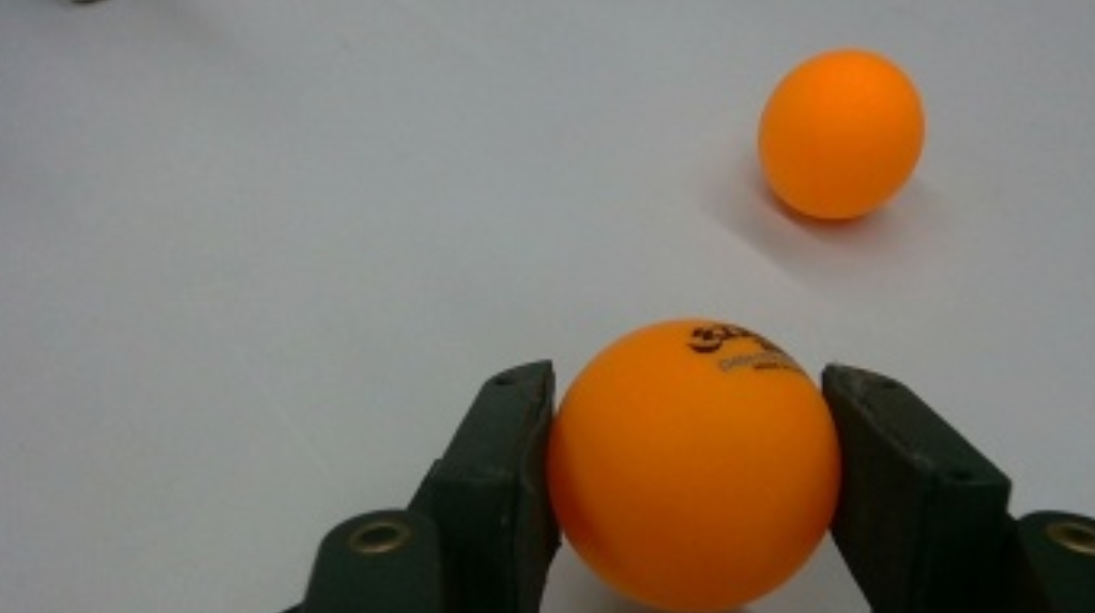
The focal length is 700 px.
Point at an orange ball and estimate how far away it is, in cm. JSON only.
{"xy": [692, 444], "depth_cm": 6.9}
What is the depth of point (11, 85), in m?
0.194
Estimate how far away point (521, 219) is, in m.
0.178
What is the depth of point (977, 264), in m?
0.180
